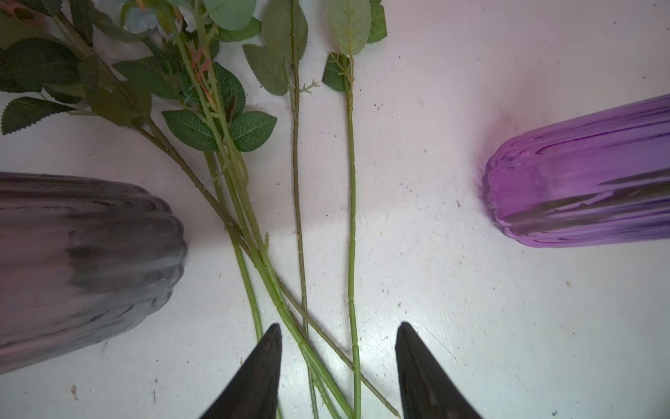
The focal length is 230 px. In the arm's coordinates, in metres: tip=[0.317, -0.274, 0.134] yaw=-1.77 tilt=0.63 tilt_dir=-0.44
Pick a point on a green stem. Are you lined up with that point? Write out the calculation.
Green stem: pixel (350, 73)
Going straight down, the gripper lands at: (311, 285)
Gap right in the image: about 0.033 m
Gap up in the image: about 0.186 m
Image right, in the arm's axes = (cos(yaw), sin(yaw)) = (cos(-1.77), sin(-1.77)) = (-0.198, -0.980)
Image up, in the arm's axes = (-sin(yaw), cos(yaw)) = (0.980, -0.198)
Move = gap right * image right + gap up * image up = 0.033 * (-0.198, -0.980) + 0.186 * (0.980, -0.198) = (0.176, -0.069) m
Target = tip + move = (0.317, -0.274) + (0.176, -0.069) = (0.493, -0.343) m
Length of the move = sqrt(0.176^2 + (-0.069)^2) = 0.189 m
Lined up (within 0.02 m)? 0.189 >= 0.02, so no
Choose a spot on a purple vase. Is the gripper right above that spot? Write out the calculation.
Purple vase: pixel (578, 178)
Going straight down, the gripper lands at: (311, 285)
Gap right in the image: about 0.179 m
Gap up in the image: about 0.078 m
Image right, in the arm's axes = (cos(yaw), sin(yaw)) = (cos(-1.77), sin(-1.77)) = (-0.198, -0.980)
Image up, in the arm's axes = (-sin(yaw), cos(yaw)) = (0.980, -0.198)
Move = gap right * image right + gap up * image up = 0.179 * (-0.198, -0.980) + 0.078 * (0.980, -0.198) = (0.041, -0.191) m
Target = tip + move = (0.317, -0.274) + (0.041, -0.191) = (0.358, -0.465) m
Length of the move = sqrt(0.041^2 + (-0.191)^2) = 0.195 m
Lined up (within 0.02 m)? 0.195 >= 0.02, so no
